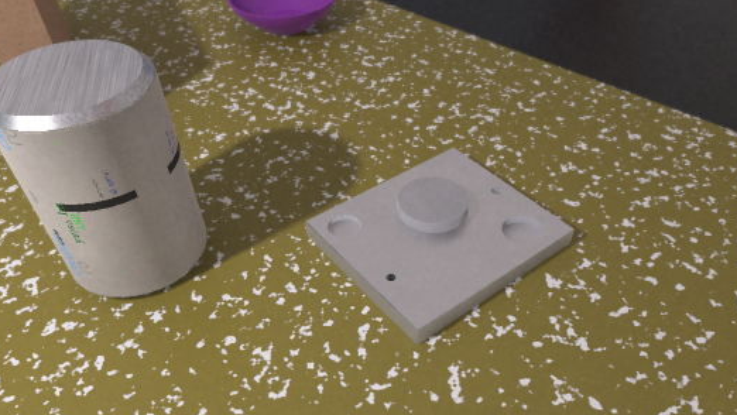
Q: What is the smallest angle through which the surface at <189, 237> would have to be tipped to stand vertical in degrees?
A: 0
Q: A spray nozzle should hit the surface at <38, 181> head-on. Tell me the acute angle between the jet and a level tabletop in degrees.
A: 0
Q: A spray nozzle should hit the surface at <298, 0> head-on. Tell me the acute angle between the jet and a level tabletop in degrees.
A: 51
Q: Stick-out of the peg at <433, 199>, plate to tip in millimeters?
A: 7
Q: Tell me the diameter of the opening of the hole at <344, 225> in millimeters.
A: 19
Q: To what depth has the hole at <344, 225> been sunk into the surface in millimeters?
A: 4
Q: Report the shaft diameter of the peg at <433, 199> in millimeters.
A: 40
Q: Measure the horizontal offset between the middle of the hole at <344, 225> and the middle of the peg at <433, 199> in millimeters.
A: 52
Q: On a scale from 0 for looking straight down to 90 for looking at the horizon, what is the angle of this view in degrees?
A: 49
